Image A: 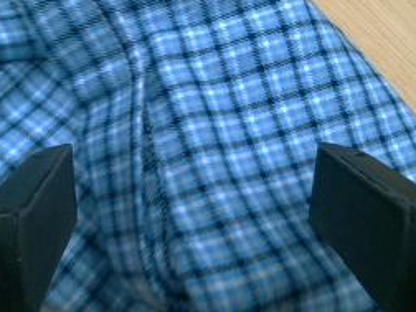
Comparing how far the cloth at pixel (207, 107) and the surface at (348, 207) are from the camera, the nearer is the surface at (348, 207).
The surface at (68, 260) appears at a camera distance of 0.103 m.
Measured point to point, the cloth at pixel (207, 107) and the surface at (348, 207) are 0.047 m apart.
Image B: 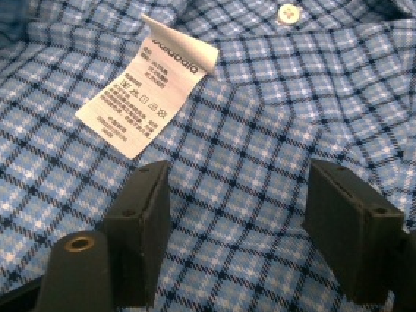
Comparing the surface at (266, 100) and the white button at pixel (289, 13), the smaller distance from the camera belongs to the surface at (266, 100).
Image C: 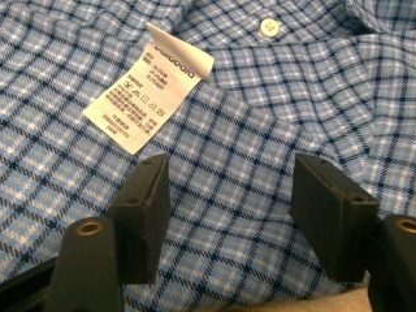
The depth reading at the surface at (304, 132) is 0.128 m.
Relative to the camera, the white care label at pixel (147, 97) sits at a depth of 0.124 m.
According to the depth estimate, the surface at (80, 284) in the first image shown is 0.102 m from the camera.
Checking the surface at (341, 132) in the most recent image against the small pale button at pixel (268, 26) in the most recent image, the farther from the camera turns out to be the small pale button at pixel (268, 26) in the most recent image.
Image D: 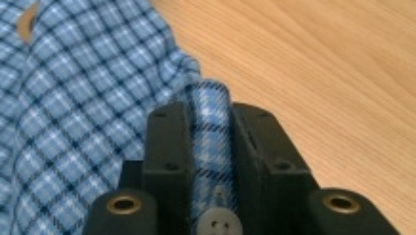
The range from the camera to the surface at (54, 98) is 0.159 m.
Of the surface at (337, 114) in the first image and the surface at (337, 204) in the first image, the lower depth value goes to the surface at (337, 204) in the first image.
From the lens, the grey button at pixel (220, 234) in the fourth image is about 0.090 m away.
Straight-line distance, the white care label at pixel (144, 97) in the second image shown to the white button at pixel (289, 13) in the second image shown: 0.086 m.
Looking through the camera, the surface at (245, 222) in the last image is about 0.089 m away.
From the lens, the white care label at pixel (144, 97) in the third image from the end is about 0.132 m away.
